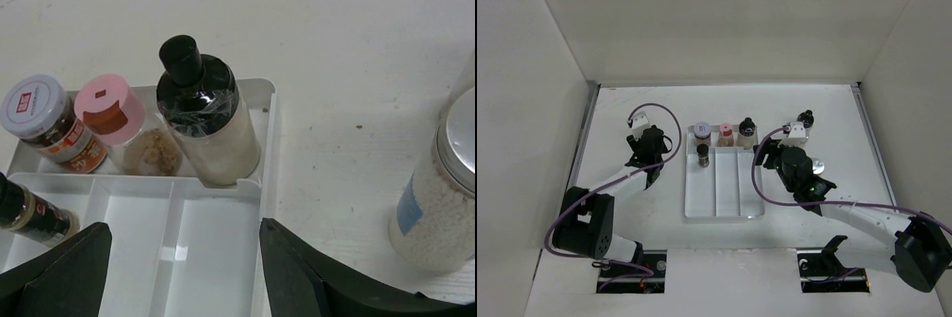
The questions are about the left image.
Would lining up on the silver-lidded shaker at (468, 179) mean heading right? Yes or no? yes
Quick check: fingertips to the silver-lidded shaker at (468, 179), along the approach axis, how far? 0.7 in
